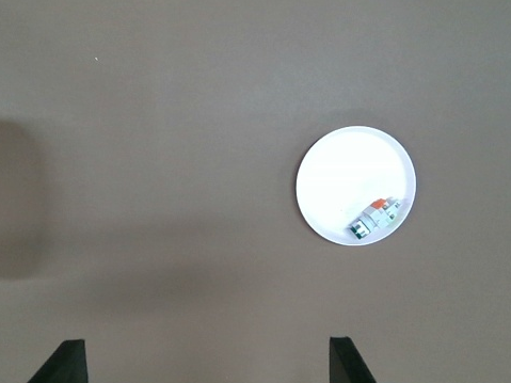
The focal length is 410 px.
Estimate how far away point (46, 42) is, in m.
0.626
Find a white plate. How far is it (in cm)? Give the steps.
Pixel: (345, 169)
Opposite edges: (296, 186), (416, 186)
Apparent size = 416 - 296 = 120 px
Real size ≈ 18.6 cm
Depth = focal length * real size / apparent size = 410 * 18.6 / 120 = 63.6 cm
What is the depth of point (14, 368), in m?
0.686
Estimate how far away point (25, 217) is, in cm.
65.7
